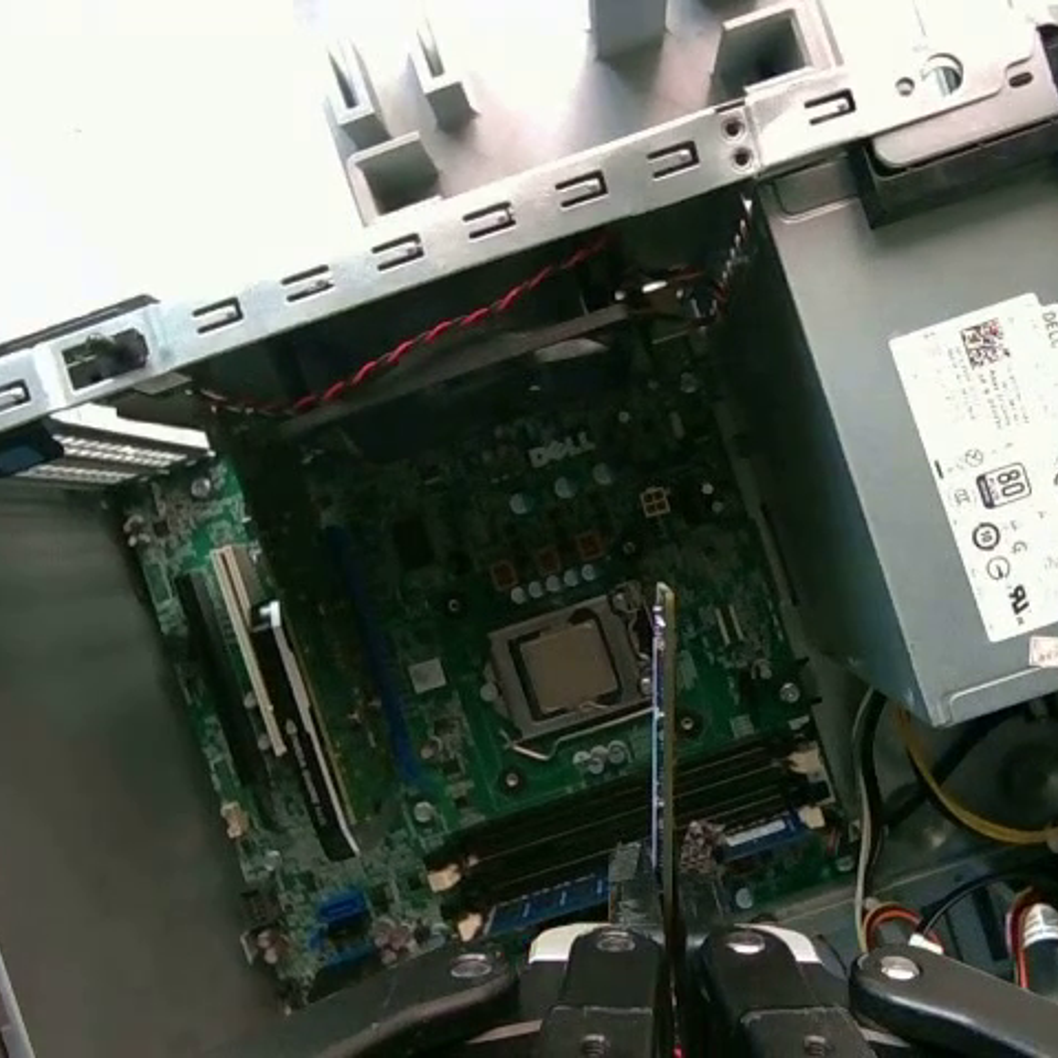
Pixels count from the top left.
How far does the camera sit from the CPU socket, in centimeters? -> 34.9
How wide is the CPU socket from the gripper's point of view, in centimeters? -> 5.6
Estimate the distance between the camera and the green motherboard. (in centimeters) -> 35.4
